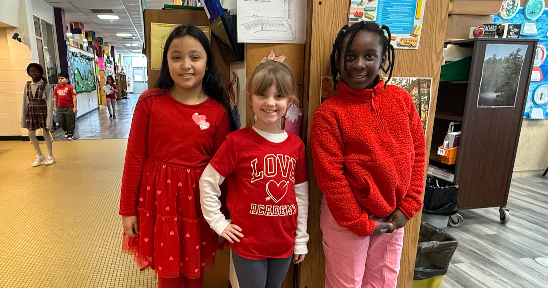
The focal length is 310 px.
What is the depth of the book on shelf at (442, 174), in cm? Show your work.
Endpoints: (427, 169), (454, 177)
True size ≈ 26.7 cm
Size in pixels = √((454 - 427)² + (177 - 169)²) = 28 px
Depth = focal length · true size / size in pixels = 310 · 26.7 / 28 = 295.6 cm
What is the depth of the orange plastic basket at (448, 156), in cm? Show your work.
Endpoints: (437, 154), (456, 154)
True size ≈ 17.7 cm
Size in pixels = 456 - 437 = 19 px
Depth = focal length · true size / size in pixels = 310 · 17.7 / 19 = 288.8 cm
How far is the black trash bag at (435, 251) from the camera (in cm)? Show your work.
Endpoints: (426, 222), (417, 280)
True size ≈ 32.0 cm
Size in pixels = √((426 - 417)² + (280 - 222)²) = 59 px
Depth = focal length · true size / size in pixels = 310 · 32.0 / 59 = 168.1 cm
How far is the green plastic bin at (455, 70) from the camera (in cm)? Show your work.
Endpoints: (440, 69), (470, 69)
True size ≈ 26.8 cm
Size in pixels = 470 - 440 = 30 px
Depth = focal length · true size / size in pixels = 310 · 26.8 / 30 = 276.9 cm
